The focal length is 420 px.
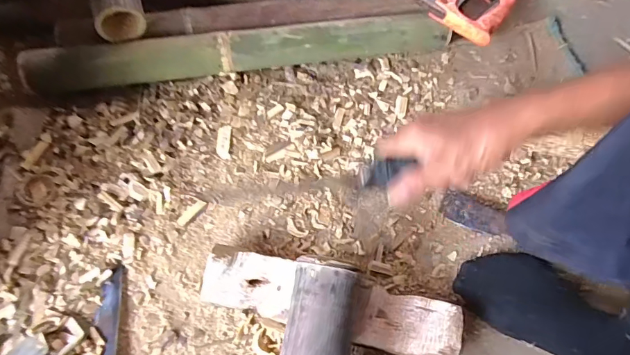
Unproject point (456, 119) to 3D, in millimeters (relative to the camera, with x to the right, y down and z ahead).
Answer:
(128, -53, 387)

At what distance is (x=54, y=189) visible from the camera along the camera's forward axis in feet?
1.895

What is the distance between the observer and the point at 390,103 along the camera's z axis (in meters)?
0.674

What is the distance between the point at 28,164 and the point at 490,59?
2.406ft

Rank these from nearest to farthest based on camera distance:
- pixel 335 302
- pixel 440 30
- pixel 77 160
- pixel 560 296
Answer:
1. pixel 335 302
2. pixel 560 296
3. pixel 77 160
4. pixel 440 30

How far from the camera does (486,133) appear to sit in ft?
1.210

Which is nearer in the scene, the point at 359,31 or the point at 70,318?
the point at 70,318

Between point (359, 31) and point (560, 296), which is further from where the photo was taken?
point (359, 31)

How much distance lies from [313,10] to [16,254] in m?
0.548

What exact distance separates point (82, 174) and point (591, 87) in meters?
0.615

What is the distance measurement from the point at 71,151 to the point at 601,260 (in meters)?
0.652

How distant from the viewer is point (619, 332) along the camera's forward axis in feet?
1.451

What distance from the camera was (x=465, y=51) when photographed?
726 millimetres

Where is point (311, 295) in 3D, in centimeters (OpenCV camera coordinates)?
(-0.3, 11.9, 42.6)

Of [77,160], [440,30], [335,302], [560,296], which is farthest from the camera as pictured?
[440,30]

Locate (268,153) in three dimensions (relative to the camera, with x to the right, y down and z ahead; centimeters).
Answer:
(-6.8, -3.5, 62.4)

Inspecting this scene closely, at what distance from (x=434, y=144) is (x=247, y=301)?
11.42 inches

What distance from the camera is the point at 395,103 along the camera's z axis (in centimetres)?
67.4

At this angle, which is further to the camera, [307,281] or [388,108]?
[388,108]

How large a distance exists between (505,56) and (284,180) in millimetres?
433

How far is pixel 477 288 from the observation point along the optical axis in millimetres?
528

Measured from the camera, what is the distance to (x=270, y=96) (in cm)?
66.3

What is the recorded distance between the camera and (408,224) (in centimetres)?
58.7
